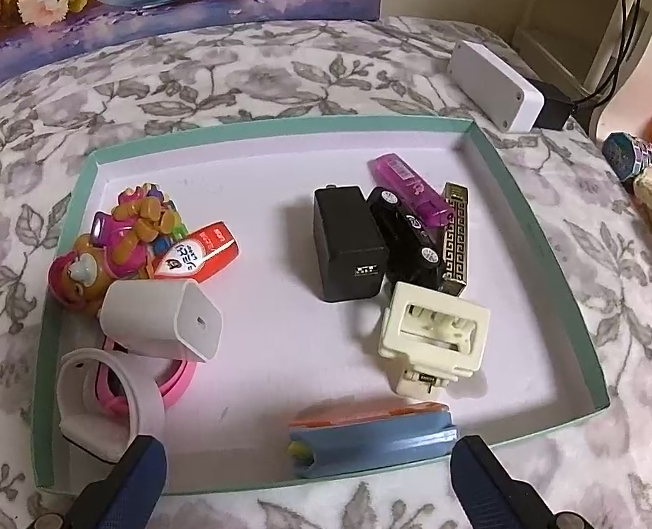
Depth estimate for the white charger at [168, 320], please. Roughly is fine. about 0.15 m
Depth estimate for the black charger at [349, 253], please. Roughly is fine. about 0.19 m
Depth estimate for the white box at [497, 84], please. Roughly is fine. about 0.33 m
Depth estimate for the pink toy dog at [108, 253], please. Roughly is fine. about 0.18 m
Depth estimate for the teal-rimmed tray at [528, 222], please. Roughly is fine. about 0.24 m
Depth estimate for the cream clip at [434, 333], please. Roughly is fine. about 0.19 m
